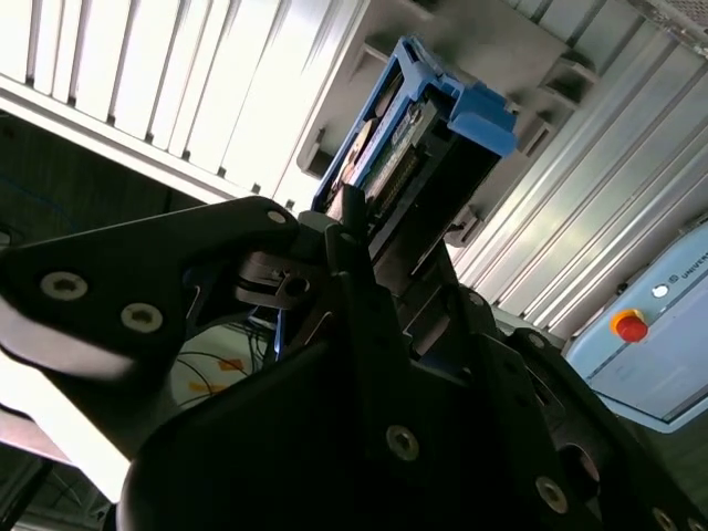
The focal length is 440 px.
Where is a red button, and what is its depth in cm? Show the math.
Position in the image: (633, 329)
Edges: (621, 318), (641, 339)
Size in the image = √((641 − 621)² + (339 − 318)²) = 29 px
Actual size ≈ 3.0 cm
Depth = focal length × actual size / size in the image = 440 × 3.0 / 29 = 45.5 cm
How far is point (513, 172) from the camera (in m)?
0.440
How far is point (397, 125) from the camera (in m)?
0.159
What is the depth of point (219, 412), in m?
0.065
